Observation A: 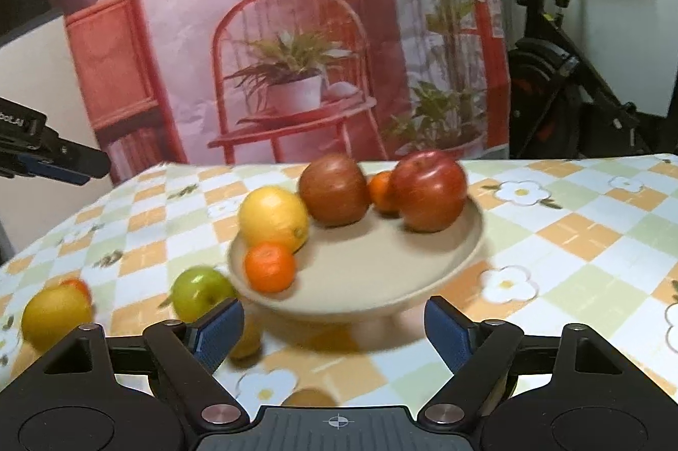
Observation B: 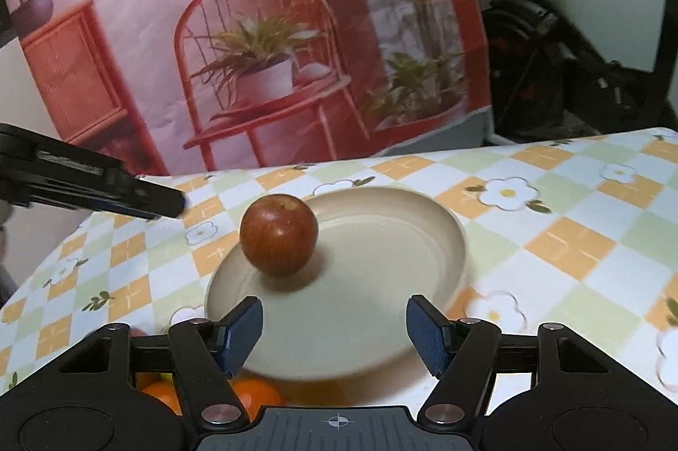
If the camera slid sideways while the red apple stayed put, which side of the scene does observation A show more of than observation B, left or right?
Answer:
left
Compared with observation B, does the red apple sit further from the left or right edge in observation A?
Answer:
left
